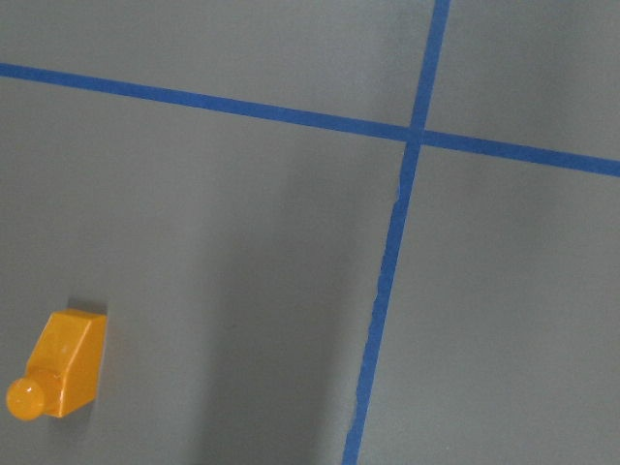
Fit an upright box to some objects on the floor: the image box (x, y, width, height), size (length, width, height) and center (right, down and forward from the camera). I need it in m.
1. orange plastic block: [6, 309, 101, 111]; [0.064, 0.033, 0.056]; [-0.170, 0.087, 0.305] m

